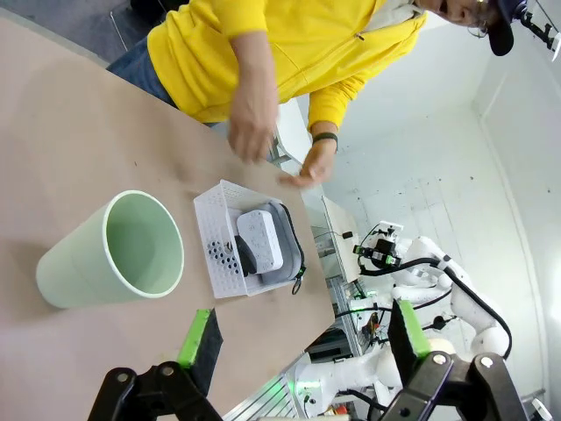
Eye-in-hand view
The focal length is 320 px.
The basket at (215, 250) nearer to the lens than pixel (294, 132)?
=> yes
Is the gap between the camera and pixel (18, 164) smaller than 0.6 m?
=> yes
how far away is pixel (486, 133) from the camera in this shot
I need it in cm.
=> Looks like 311.1 cm.
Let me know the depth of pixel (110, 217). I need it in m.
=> That's 0.257 m.
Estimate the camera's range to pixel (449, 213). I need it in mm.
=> I'd estimate 3232 mm.
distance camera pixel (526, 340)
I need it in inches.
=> Roughly 104.5 in.
